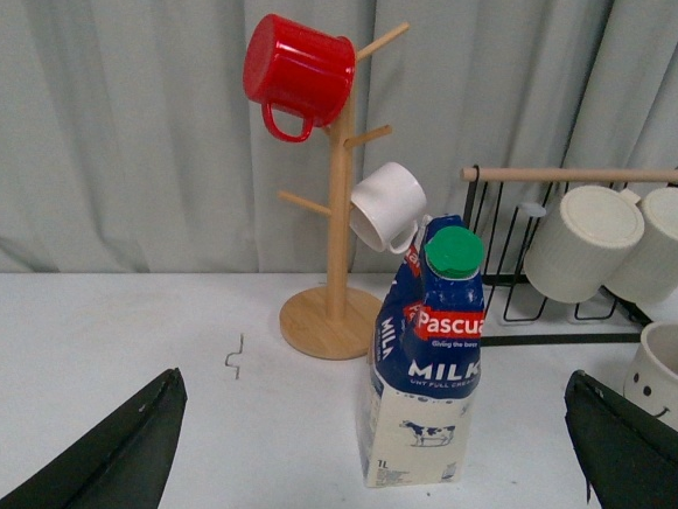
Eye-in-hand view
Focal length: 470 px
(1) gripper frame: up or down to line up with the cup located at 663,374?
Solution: Go down.
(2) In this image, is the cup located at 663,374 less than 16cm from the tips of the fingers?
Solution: No.
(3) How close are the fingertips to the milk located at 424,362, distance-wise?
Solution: I'd put it at 0.182m.
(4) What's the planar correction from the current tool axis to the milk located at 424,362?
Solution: Go 0.050m to the right and 0.112m down.
